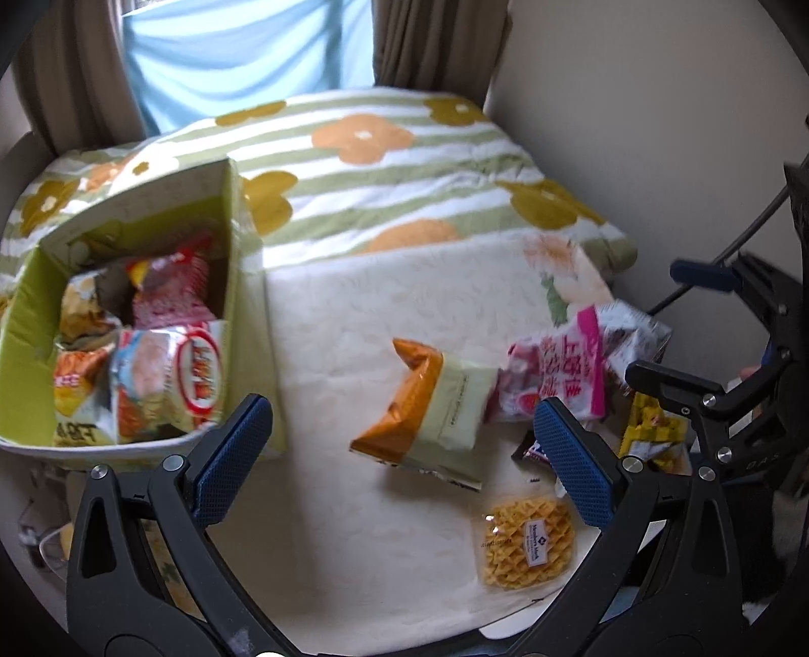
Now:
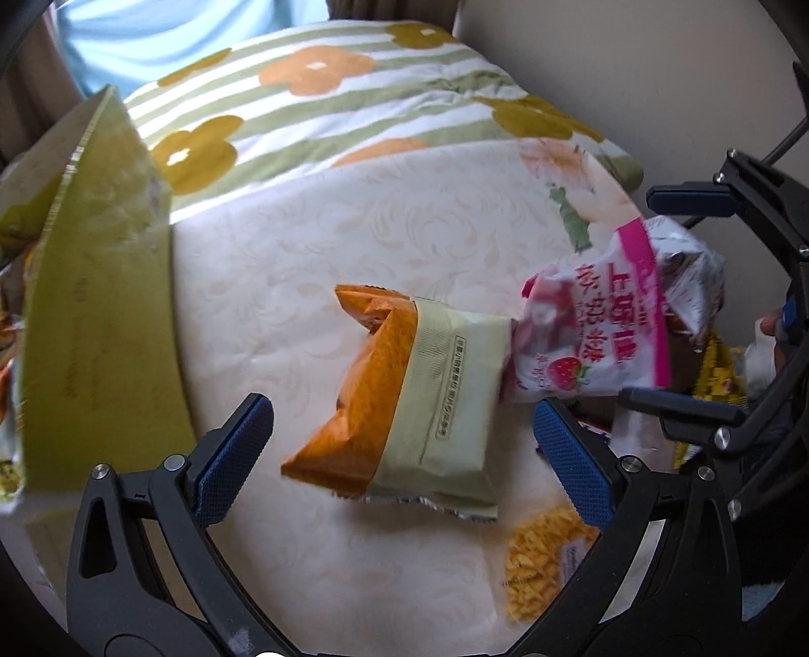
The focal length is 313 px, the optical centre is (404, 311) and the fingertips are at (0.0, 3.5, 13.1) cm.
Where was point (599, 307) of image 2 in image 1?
[555, 363]
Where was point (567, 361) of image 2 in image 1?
[531, 395]
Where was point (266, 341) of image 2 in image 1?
[339, 368]
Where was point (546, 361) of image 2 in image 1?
[518, 395]
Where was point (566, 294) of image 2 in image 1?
[534, 354]
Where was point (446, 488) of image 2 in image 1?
[450, 464]
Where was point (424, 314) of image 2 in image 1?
[447, 360]
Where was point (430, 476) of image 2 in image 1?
[442, 449]
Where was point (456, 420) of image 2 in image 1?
[458, 420]
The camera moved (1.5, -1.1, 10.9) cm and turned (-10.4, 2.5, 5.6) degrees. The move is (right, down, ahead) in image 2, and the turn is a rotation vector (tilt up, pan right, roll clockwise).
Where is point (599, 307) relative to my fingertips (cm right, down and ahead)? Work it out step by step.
In image 1: (555, 363)
Lens distortion: too large to triangulate
Depth ≈ 15.1 cm
Right of the camera ≈ 11.0 cm
Down from the camera ≈ -0.2 cm
From the fingertips = (right, down, depth) − fingertips = (11.0, -0.2, 15.1) − (0.0, 3.5, 13.1) = (11.0, -3.7, 2.0) cm
Between the fingers? no
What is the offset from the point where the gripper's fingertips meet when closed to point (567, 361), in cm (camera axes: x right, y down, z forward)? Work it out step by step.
In image 1: (531, 395)
Lens distortion: significant, but it mostly cancels in the depth
Without the rotation = (531, 395) rotated by (10.4, -2.5, -5.6) degrees = (517, 324)
Parallax in x = 517 − 567 = -50 px
Pixels from centre = 517 − 404 = 113 px
Depth = (focal length × move right − pixels from centre × move ahead) / parallax = (313 × 1.5 − 113 × 10.9) / (-50) = (469.5 − 1231.7) / (-50) = -762.2 / (-50) = 15.2 cm
Right of the camera ≈ 8.9 cm
Down from the camera ≈ 2.7 cm
From the fingertips = (right, down, depth) − fingertips = (8.9, 2.7, 15.2) − (0.0, 3.5, 13.1) = (8.9, -0.8, 2.1) cm
Between the fingers? no
